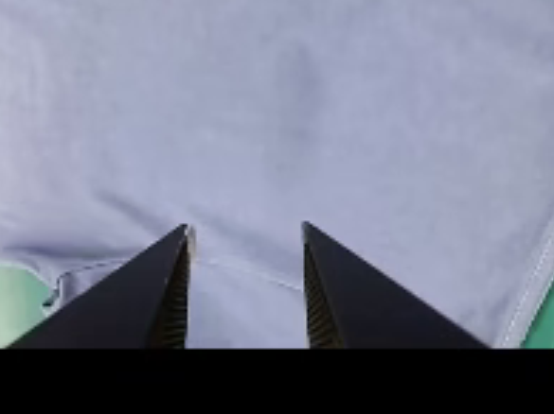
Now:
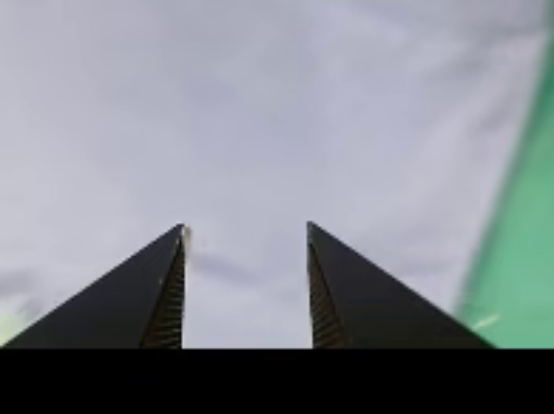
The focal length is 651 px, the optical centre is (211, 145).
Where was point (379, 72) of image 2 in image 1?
out of view
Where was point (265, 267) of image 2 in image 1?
hidden
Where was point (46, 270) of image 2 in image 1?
hidden
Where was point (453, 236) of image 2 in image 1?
out of view
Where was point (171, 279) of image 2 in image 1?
on the gripper
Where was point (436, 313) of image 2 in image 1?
on the gripper
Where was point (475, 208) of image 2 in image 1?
out of view
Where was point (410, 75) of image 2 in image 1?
out of view
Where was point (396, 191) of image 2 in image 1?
out of view
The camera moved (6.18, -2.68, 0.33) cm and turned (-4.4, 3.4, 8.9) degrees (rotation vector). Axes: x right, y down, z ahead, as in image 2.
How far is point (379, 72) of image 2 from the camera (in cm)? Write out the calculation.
Same point in image 1: out of view, so can't triangulate
Depth by eye ≈ 26.8 cm
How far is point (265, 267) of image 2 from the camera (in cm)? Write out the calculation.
Same point in image 1: hidden, so can't triangulate
Depth by eye ≈ 33.2 cm
